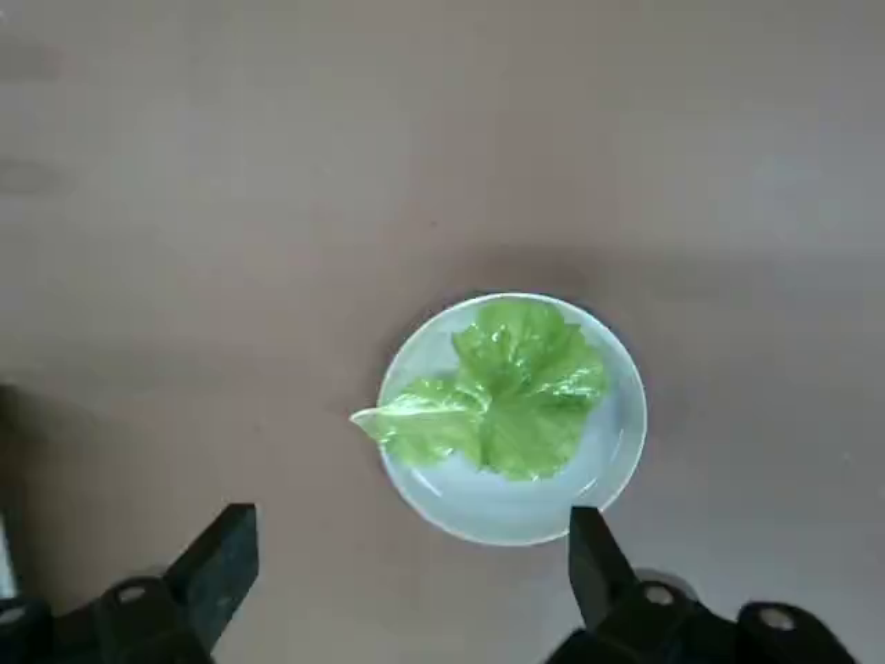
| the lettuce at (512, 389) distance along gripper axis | 21.4 cm. |
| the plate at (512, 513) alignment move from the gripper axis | 5.4 cm right; 10.7 cm down. |
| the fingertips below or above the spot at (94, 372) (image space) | Below. |
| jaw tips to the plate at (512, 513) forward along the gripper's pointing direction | 22.8 cm. |
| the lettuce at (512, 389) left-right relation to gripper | Right. |
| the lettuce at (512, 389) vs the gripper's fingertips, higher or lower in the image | Higher. |
